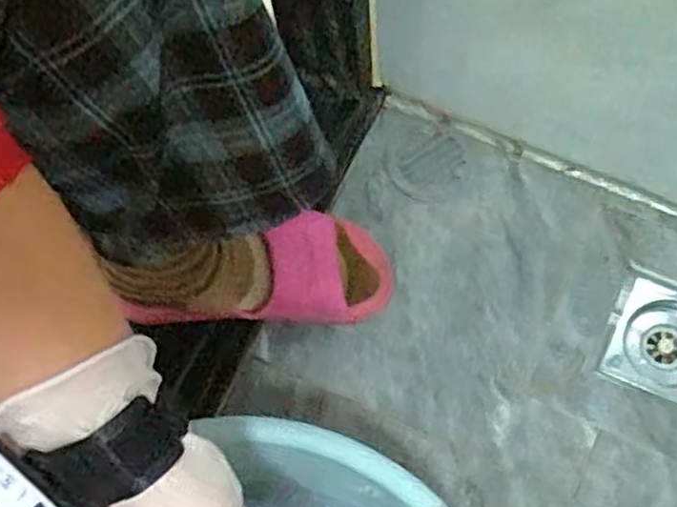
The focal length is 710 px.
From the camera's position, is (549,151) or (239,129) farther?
(549,151)

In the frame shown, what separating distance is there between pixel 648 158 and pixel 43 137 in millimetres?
471

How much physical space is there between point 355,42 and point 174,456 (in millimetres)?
432

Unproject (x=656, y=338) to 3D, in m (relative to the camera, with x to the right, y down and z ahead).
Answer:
(0.280, 0.075, 0.602)

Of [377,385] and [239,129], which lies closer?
[239,129]

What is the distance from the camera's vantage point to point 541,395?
576 mm

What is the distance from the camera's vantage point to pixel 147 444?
0.32 meters

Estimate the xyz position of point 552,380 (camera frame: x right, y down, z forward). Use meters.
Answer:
(0.182, 0.108, 0.582)

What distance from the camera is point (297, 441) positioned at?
436 mm

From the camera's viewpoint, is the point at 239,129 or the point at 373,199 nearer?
the point at 239,129

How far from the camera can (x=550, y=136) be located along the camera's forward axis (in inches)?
25.02

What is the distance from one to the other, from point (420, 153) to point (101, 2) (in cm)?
40.0

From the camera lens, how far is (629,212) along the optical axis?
63.4 cm

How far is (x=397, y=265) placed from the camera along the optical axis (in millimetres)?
635

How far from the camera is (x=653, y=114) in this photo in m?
0.56

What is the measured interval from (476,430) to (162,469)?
1.056ft

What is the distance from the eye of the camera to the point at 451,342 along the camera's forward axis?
0.60 m

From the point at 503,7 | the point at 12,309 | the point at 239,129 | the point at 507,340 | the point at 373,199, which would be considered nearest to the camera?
the point at 12,309

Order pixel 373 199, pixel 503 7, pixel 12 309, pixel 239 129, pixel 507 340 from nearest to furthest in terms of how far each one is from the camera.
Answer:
pixel 12 309, pixel 239 129, pixel 503 7, pixel 507 340, pixel 373 199

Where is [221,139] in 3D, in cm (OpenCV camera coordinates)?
(-6.4, -6.1, 42.2)

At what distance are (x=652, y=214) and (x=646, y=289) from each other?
0.07m

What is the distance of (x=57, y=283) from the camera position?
0.982 ft

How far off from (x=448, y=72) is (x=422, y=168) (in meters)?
0.08
